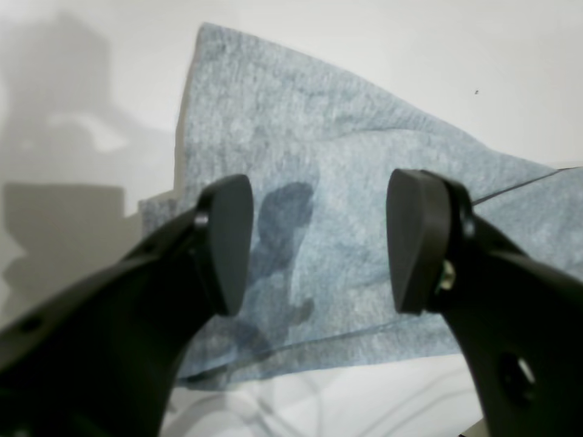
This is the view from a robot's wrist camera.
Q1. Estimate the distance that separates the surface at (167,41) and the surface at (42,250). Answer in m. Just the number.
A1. 0.126

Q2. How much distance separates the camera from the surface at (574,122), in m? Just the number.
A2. 0.272

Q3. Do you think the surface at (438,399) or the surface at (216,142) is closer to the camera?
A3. surface at (216,142)

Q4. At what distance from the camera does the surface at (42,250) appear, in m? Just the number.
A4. 0.181

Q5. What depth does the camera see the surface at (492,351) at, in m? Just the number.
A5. 0.069

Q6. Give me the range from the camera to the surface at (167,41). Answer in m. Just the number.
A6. 0.182

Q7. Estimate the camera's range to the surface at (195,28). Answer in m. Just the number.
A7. 0.185

